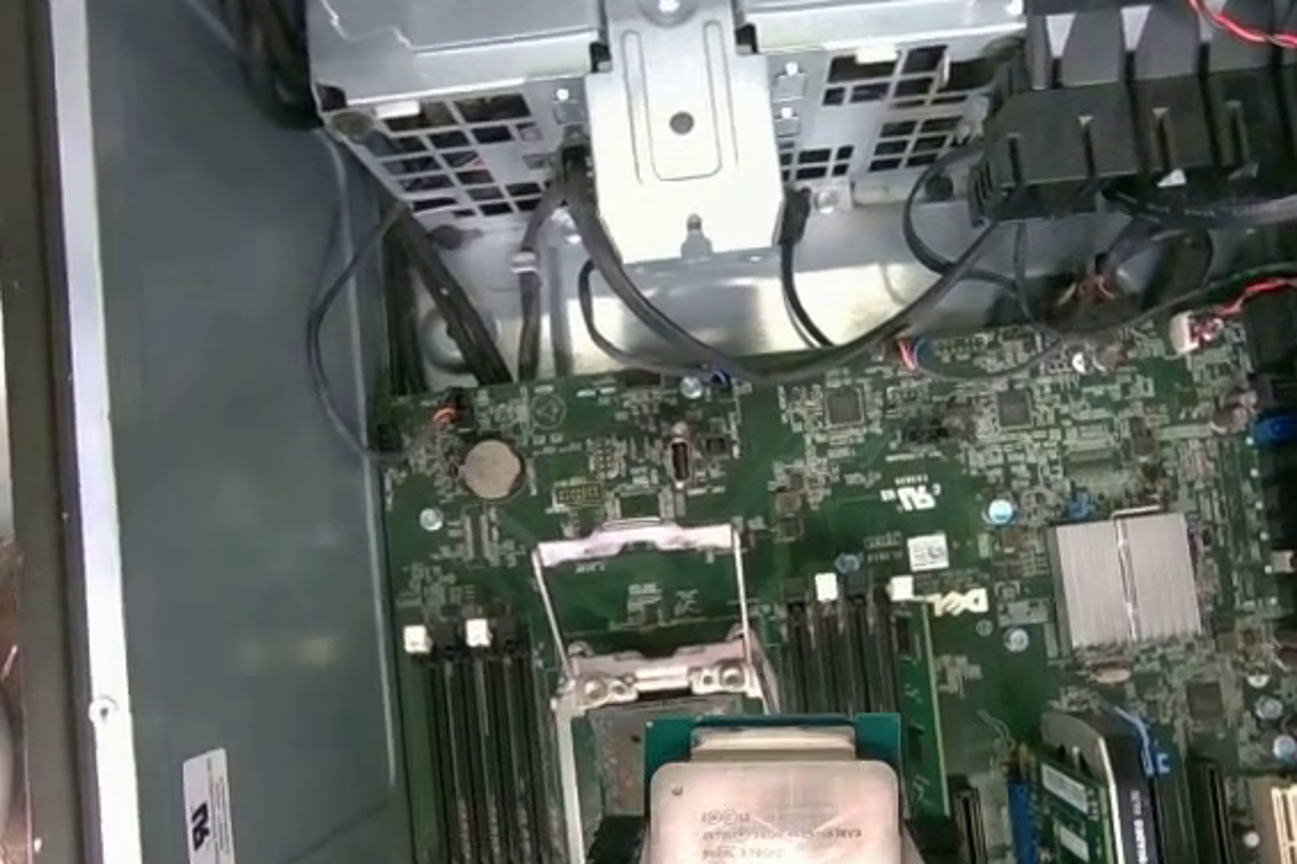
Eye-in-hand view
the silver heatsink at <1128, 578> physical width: 4.6 centimeters
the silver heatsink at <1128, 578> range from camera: 30.1 centimeters
